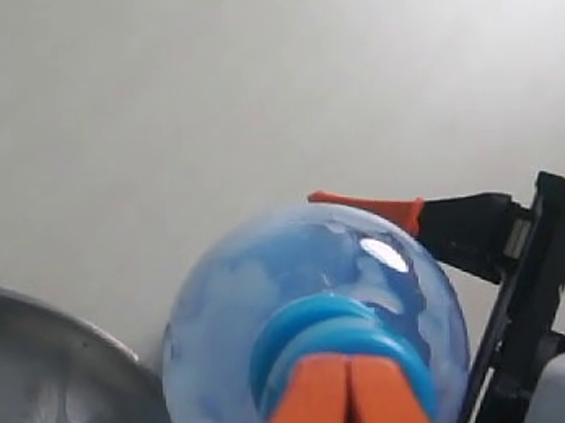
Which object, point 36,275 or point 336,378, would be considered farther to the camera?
point 36,275

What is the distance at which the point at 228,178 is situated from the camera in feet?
1.366

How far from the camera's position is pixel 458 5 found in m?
0.509

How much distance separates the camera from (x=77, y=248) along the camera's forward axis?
0.382 m

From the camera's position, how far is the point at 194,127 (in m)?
0.422

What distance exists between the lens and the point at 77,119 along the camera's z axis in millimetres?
406

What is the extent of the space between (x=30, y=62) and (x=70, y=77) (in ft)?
0.065

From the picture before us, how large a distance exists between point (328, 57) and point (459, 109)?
0.087 metres

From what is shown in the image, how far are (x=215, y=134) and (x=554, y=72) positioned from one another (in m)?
0.235

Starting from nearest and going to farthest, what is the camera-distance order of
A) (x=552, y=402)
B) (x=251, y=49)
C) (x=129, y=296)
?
(x=552, y=402) → (x=129, y=296) → (x=251, y=49)

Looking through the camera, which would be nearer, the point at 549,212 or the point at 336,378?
the point at 336,378

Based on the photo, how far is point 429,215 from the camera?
11.58 inches

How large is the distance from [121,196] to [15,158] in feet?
0.166

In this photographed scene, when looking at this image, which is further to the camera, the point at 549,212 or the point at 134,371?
the point at 134,371

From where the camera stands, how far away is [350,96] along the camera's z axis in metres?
0.458

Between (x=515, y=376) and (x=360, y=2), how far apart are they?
29.6cm

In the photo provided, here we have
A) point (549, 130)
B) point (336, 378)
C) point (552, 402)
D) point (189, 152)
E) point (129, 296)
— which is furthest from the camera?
point (549, 130)

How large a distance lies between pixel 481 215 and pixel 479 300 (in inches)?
6.38

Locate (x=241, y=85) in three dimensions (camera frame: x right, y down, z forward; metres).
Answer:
(-0.022, -0.069, 0.440)

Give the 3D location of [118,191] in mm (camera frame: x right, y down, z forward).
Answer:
(-79, -10, 397)

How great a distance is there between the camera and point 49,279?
0.373m

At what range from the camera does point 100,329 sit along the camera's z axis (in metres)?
0.370

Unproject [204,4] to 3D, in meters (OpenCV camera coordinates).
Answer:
(-0.043, -0.116, 0.453)
